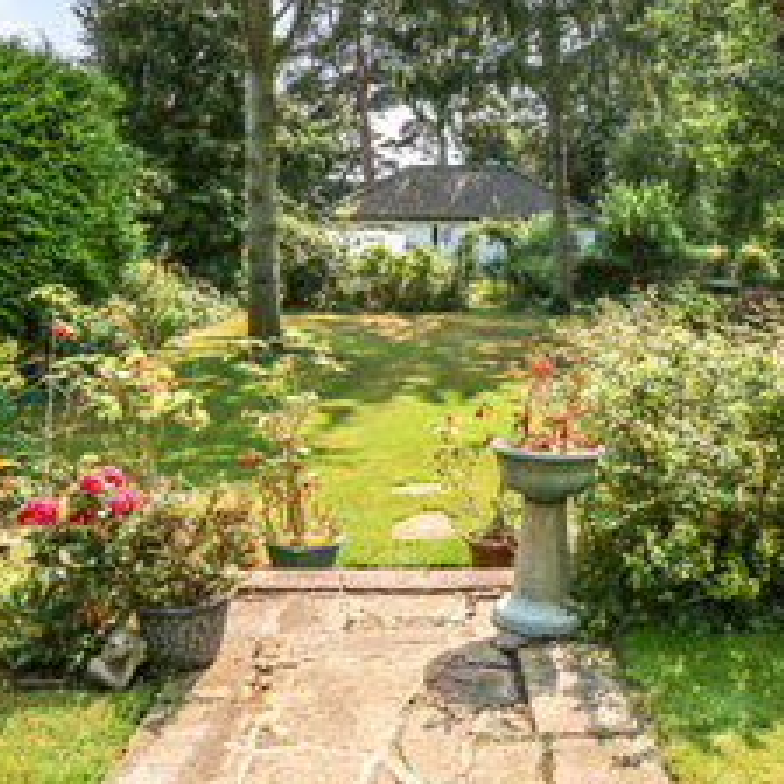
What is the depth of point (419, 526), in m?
5.582
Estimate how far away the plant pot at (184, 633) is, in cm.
342.0
